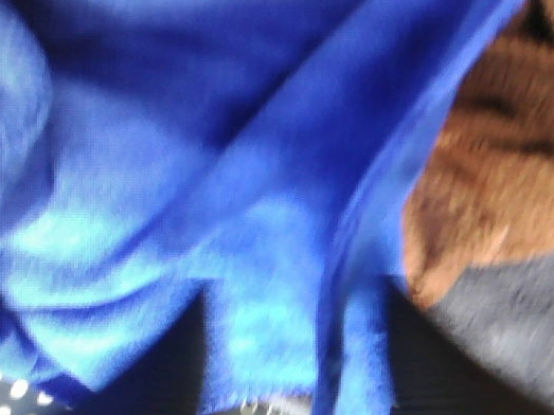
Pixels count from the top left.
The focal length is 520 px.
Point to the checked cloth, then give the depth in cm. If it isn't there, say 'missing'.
missing
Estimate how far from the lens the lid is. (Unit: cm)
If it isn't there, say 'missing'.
missing
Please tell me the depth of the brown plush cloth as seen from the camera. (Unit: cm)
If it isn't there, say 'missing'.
12.2 cm
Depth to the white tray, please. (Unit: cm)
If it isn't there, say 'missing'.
missing
